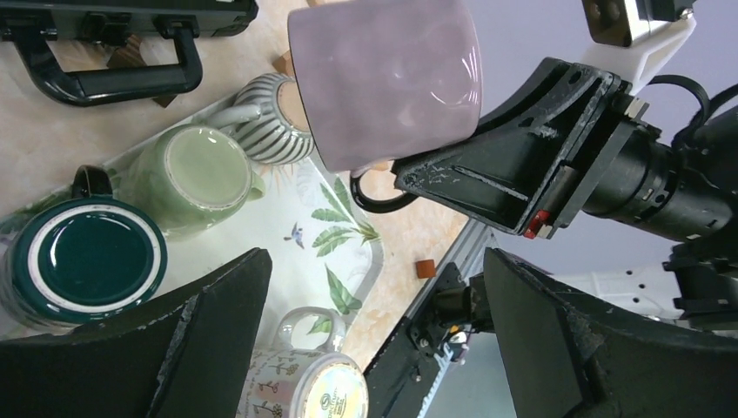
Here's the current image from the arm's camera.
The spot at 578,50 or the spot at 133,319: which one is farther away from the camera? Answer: The spot at 578,50 lies farther out.
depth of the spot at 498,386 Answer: It's roughly 74.9 centimeters from the lens.
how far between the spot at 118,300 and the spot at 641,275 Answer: Around 56.9 centimeters, point to point.
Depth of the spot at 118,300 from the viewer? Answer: The spot at 118,300 sits about 23.8 centimeters away.
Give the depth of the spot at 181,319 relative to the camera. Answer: Its depth is about 8.3 centimeters.
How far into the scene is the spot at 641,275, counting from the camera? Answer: Roughly 48.5 centimeters.
